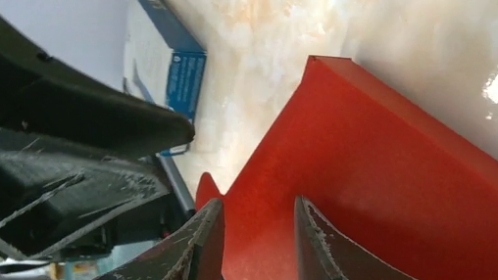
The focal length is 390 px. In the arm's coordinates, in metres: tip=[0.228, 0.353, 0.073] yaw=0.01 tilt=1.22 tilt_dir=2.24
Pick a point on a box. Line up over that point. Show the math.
Box: at (164, 57)
Spot straight below the gripper: (373, 194)
Error right in the picture ≈ -0.219 m
Error up in the picture ≈ 0.099 m
Picture right, in the arm's axes = (cos(yaw), sin(yaw)) = (cos(0.01), sin(0.01)) = (1.000, 0.010)
Picture up, in the arm's axes = (-sin(yaw), cos(yaw)) = (-0.010, 1.000)
Move = error right × picture right + error up × picture up = -0.219 × (1.000, 0.010) + 0.099 × (-0.010, 1.000) = (-0.220, 0.097) m
Goal = tip + move = (0.228, 0.353) + (-0.220, 0.097) = (0.008, 0.450) m
Distance to move = √((-0.220)² + 0.097²) = 0.240 m
Lined up before the move (within 0.02 m)? 0.240 ≥ 0.02, so no
